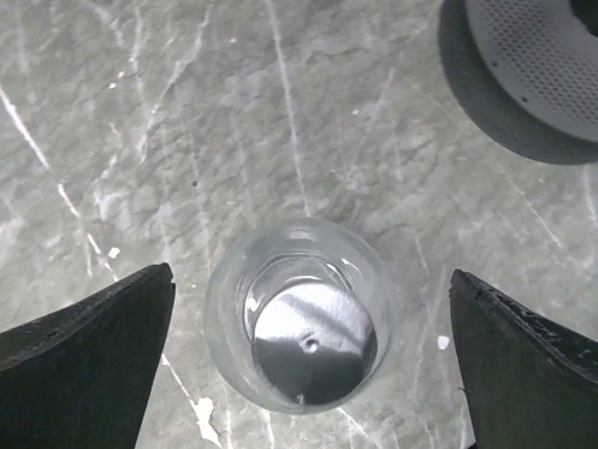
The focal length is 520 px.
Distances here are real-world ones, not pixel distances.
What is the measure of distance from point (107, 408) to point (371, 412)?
0.953 feet

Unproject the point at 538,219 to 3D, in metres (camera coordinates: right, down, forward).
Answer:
(0.183, -0.004, 0.385)

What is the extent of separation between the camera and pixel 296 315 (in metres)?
0.136

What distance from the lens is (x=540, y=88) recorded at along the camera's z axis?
1.070ft

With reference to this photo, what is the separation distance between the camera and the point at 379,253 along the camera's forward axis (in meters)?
0.380

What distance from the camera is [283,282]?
14.0cm

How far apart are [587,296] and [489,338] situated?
0.325 meters

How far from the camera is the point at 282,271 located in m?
0.146

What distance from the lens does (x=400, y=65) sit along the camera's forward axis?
1.294 ft

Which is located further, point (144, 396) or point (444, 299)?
point (444, 299)

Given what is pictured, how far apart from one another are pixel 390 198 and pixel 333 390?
264 millimetres

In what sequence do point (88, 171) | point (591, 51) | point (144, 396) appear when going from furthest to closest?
point (88, 171)
point (591, 51)
point (144, 396)

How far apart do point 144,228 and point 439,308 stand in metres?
0.221

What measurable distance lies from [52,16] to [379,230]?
28.9 cm

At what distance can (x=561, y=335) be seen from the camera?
0.093m

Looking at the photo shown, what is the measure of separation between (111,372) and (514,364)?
0.081m

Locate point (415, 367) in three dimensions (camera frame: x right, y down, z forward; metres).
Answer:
(0.085, 0.104, 0.372)

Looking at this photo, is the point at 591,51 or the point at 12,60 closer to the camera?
the point at 591,51

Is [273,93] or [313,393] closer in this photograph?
[313,393]

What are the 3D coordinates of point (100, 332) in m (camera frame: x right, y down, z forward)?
(-0.039, 0.021, 0.105)

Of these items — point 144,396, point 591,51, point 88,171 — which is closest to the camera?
point 144,396

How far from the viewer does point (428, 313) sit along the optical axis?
37.6 centimetres

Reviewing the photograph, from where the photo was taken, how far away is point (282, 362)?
0.135m
